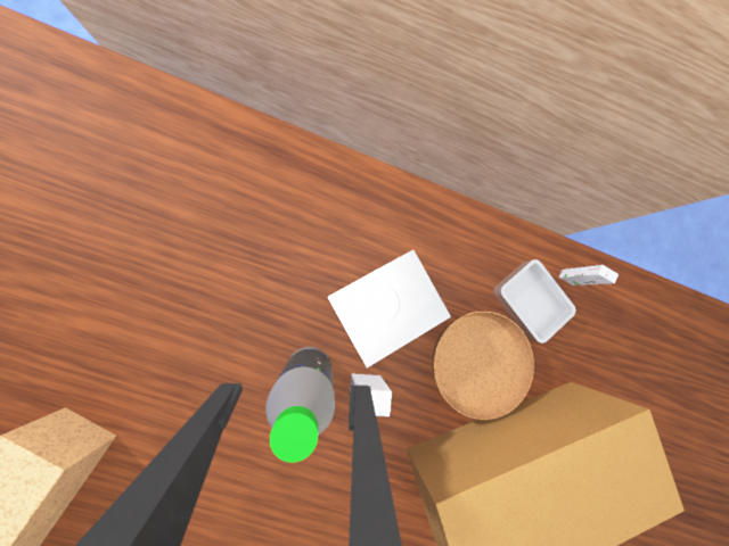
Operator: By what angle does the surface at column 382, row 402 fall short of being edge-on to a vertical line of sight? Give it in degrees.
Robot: 90
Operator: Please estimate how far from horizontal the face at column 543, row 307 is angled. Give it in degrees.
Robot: 0
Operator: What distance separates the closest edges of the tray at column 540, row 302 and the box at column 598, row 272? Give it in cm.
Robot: 2.0
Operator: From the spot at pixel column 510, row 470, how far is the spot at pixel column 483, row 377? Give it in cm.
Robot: 11.8
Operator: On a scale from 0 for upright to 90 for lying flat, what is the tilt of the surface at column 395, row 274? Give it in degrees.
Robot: 90
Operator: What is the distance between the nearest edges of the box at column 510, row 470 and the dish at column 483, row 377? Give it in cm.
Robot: 0.6
